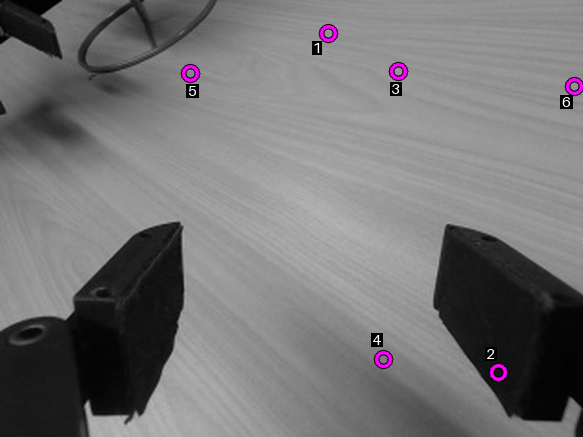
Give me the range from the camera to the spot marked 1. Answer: ~27.8 cm
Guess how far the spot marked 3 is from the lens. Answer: ~23.0 cm
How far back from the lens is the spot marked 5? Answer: ~30.8 cm
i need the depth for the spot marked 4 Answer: ~13.9 cm
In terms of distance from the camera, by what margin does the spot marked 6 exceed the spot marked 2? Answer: ~10.7 cm
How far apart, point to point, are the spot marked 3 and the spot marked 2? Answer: ~19.1 cm
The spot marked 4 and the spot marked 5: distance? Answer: ~26.0 cm
